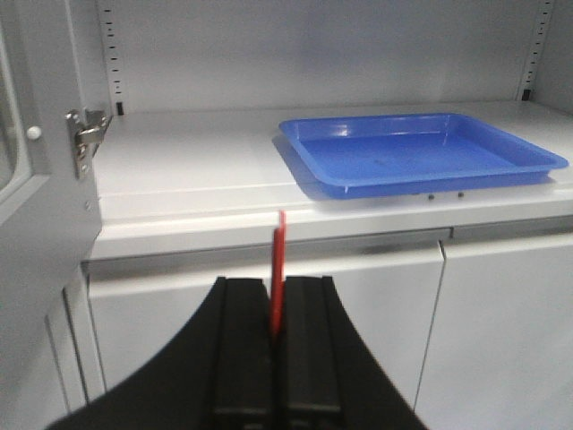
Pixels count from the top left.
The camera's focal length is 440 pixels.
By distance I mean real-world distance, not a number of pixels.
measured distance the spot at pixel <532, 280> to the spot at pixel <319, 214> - 0.325 m
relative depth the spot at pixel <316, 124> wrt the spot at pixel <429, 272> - 0.150 m
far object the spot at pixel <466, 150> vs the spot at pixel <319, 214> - the spot at pixel <466, 150>
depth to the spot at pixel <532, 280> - 0.602 m
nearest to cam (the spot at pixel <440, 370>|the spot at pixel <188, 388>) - the spot at pixel <188, 388>
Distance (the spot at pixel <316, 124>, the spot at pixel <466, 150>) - 0.232 m
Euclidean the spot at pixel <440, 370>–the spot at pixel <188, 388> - 0.663 m
